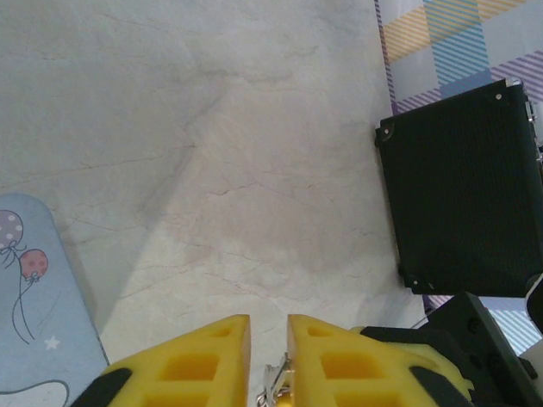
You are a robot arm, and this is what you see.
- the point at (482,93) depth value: 18.4 in.
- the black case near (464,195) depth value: 19.4 in.
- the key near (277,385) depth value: 4.2 in.
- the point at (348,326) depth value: 17.8 in.
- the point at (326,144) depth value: 18.9 in.
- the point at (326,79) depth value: 20.1 in.
